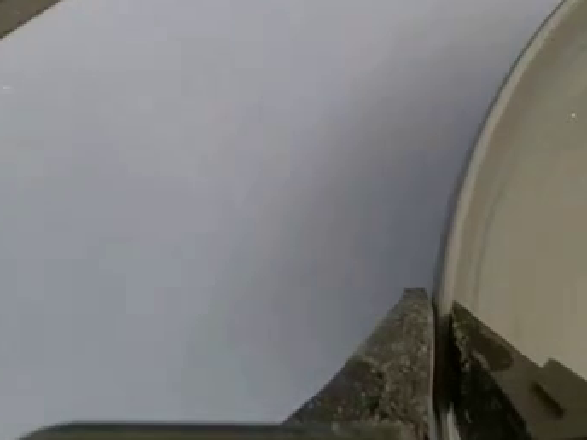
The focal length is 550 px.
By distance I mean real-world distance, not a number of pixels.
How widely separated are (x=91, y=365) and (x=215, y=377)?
0.030m

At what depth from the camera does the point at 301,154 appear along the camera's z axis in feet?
0.504

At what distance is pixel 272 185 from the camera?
0.152 metres

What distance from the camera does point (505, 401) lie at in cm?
6.1

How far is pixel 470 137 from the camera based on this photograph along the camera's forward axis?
16.1 centimetres

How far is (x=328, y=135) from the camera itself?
15.5cm

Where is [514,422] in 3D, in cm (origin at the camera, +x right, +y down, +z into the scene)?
(2.5, 2.3, 5.9)

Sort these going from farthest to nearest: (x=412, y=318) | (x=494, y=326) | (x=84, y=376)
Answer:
(x=84, y=376), (x=494, y=326), (x=412, y=318)

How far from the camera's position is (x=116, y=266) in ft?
0.481

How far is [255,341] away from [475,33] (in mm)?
112

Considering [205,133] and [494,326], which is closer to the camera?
[494,326]

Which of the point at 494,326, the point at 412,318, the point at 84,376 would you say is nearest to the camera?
the point at 412,318

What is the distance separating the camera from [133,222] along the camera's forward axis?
14.7cm

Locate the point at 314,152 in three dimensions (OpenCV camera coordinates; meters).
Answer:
(0.006, -0.019, 0.154)

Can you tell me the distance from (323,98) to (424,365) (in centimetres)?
9.9

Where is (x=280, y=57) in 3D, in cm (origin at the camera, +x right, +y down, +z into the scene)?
(-0.3, -4.5, 15.4)

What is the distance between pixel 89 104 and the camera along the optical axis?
147mm

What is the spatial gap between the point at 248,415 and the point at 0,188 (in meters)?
0.083

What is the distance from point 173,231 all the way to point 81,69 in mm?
47

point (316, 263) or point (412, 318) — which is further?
point (316, 263)

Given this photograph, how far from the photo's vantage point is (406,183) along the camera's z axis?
0.158m

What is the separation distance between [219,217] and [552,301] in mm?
87
